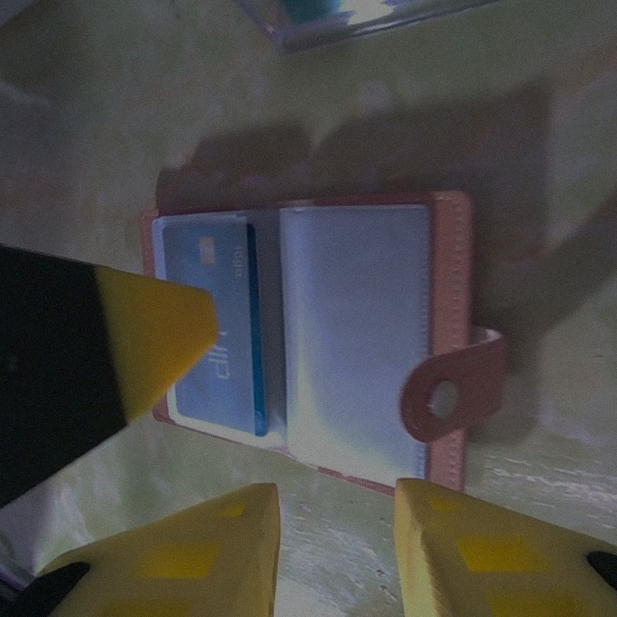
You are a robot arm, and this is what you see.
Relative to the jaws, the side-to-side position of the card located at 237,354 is 38 mm left.
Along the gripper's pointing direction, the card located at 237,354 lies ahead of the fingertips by 106 mm.
